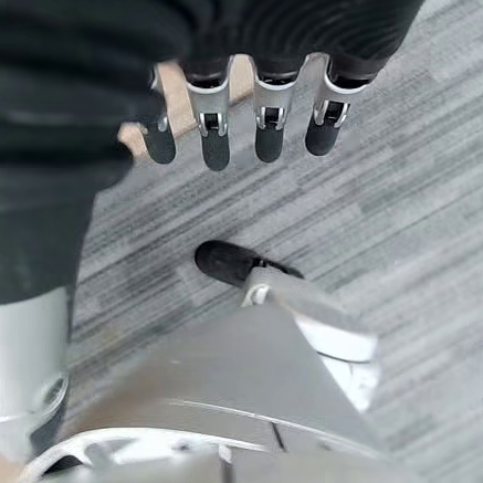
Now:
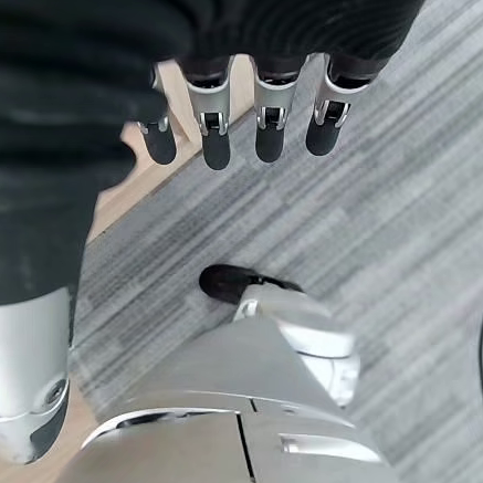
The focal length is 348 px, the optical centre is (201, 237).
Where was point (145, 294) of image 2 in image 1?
[133, 257]
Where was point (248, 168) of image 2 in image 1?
hidden
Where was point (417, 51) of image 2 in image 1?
[473, 50]
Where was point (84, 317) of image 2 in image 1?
hidden
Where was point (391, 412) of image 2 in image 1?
[364, 419]
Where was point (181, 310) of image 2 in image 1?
[171, 280]
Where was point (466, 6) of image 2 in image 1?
out of view
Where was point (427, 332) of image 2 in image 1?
[417, 347]
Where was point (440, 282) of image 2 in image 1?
[441, 299]
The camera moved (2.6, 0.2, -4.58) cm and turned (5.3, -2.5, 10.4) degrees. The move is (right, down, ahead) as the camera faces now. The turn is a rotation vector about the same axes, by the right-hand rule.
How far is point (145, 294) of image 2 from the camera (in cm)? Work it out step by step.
Same point in image 1: (133, 257)
Lens distortion: small
With the camera's turn undone = (133, 257) rotated by (-5.3, 2.5, -10.4) degrees = (156, 300)
Parallax in x = 156 − 145 = 11 px
Pixels from centre = 156 − 201 = -45 px
Depth = (focal length × move right − pixels from centre × move ahead) / parallax = (348 × 2.6 − (-45) × (-4.58)) / 11 = (904.8 − 206.1) / 11 = 698.7 / 11 = 63.5 cm
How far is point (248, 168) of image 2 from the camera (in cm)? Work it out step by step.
Same point in image 1: hidden, so can't triangulate
Depth ≈ 64.1 cm
